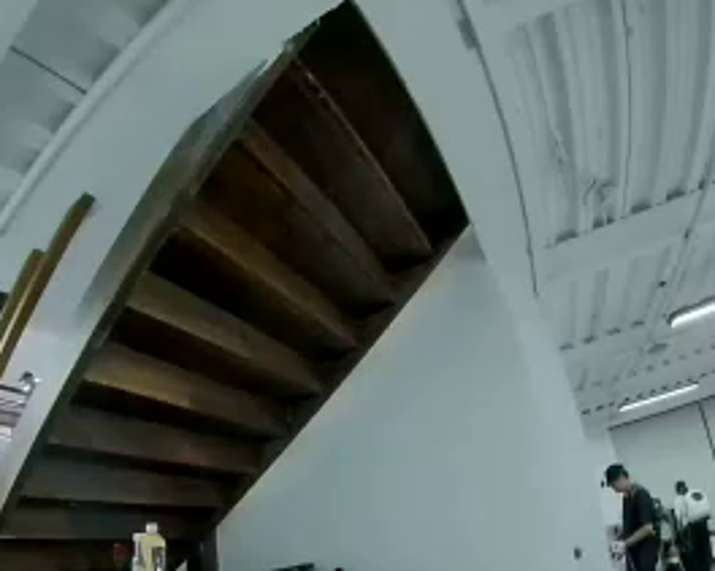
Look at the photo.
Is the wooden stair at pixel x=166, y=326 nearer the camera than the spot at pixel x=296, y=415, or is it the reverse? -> the wooden stair at pixel x=166, y=326
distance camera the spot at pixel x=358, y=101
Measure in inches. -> approx. 59.8 in
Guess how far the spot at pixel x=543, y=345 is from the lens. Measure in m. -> approx. 2.319 m
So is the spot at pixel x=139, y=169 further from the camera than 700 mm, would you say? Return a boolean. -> true
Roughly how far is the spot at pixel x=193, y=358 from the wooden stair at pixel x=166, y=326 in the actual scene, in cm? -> approx. 25.5 cm
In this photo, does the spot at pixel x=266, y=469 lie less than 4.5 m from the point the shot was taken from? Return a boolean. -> true
